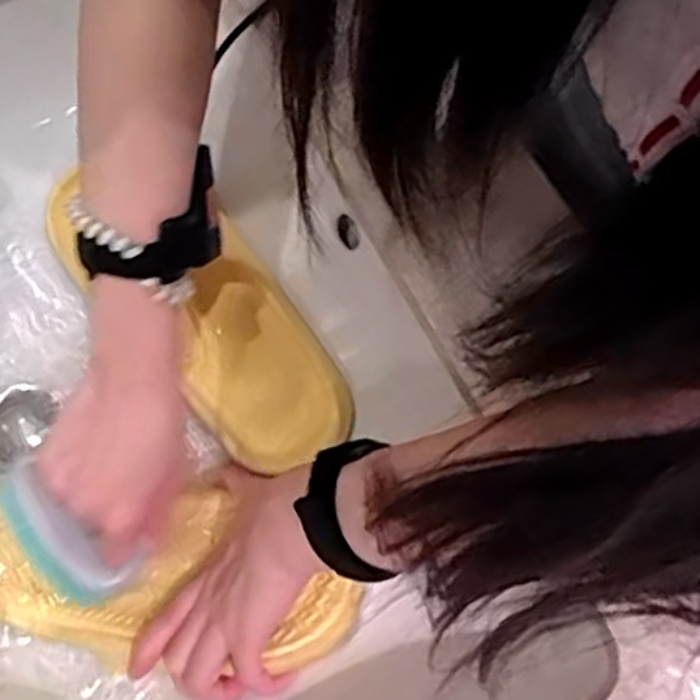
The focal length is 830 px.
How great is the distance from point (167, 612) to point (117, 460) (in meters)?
0.114

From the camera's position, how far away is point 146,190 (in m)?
0.381

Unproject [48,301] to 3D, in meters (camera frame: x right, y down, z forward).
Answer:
(-0.215, -0.035, 0.565)

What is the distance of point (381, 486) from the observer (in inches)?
14.36

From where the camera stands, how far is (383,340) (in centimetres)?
51.5

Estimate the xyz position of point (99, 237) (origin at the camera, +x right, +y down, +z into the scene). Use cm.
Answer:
(-12.3, -5.5, 38.8)

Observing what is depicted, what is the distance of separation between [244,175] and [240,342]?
0.109 m

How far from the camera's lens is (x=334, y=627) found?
51.6 cm

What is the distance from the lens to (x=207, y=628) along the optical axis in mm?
483

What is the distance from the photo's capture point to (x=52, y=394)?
560mm

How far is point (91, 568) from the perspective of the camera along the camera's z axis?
0.476 metres

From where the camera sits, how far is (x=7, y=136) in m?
0.568

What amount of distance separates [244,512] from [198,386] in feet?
0.289

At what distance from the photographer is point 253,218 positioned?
54.7 centimetres

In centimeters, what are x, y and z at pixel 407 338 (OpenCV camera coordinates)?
(2.9, -1.0, 49.8)
